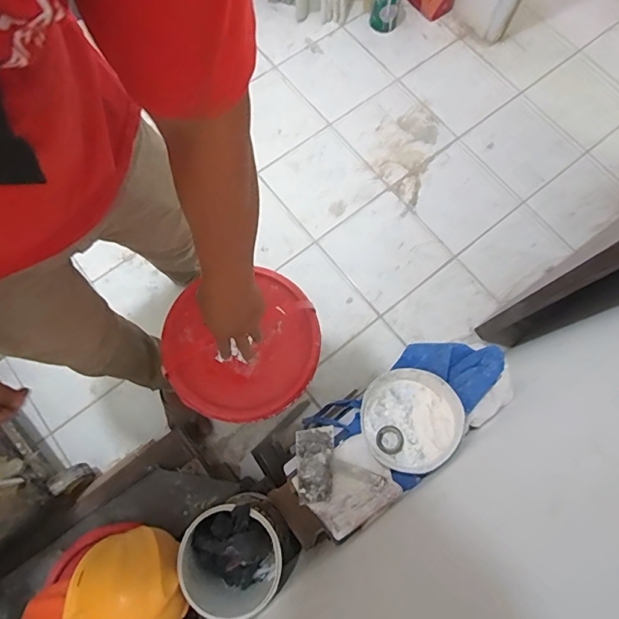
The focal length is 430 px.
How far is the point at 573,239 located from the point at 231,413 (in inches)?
46.52

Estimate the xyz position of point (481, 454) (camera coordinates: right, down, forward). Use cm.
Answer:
(32.8, 27.5, 80.9)

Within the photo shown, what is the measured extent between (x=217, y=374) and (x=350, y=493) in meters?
0.329

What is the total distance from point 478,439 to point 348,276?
62.0 centimetres

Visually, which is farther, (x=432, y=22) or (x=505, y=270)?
(x=432, y=22)

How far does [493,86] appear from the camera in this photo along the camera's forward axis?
150.8cm

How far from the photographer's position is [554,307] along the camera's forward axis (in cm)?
105.7

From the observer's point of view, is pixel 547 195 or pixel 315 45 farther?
pixel 315 45

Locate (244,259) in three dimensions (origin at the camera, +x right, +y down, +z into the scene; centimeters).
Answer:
(-7.3, -5.6, 47.7)

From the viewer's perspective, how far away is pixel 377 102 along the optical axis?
147.4 cm

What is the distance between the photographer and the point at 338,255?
1303 millimetres

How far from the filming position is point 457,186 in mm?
1398

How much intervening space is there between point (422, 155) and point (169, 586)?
135.4 cm

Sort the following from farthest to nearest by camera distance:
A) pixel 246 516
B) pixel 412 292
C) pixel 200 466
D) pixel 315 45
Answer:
pixel 315 45 → pixel 412 292 → pixel 200 466 → pixel 246 516

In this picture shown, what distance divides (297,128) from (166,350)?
0.927 metres

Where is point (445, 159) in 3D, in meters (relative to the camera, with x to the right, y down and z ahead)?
(0.453, -0.499, 1.414)

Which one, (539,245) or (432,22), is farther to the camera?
(432,22)

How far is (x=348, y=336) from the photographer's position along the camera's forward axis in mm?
1249

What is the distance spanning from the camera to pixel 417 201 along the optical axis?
1377 millimetres

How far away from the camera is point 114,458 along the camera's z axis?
1138mm

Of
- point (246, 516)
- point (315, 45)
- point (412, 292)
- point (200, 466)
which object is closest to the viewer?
point (246, 516)

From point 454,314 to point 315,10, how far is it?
3.973 feet

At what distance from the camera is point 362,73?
155.2 centimetres
